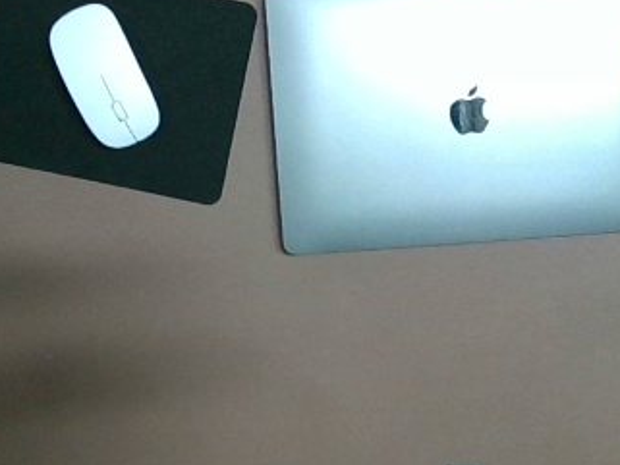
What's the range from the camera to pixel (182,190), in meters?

Maybe 0.594 meters.

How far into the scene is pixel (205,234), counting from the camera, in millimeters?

The depth is 601 millimeters.

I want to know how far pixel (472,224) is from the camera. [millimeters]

Around 603 millimeters.

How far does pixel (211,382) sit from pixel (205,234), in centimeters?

approx 12.4 centimeters

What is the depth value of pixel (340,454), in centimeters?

Its depth is about 63.4 centimeters.

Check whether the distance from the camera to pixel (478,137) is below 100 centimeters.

yes

